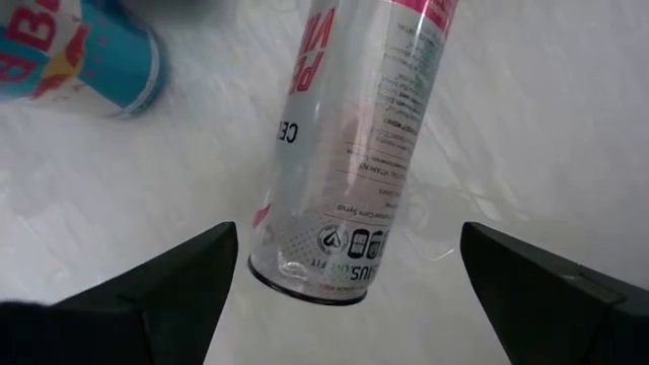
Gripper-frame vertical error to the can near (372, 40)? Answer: Up: 6.1 cm
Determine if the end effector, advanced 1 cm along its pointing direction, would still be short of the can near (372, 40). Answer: Yes
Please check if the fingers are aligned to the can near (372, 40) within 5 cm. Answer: No
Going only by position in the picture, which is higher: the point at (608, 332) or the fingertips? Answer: The fingertips
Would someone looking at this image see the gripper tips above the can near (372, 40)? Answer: No
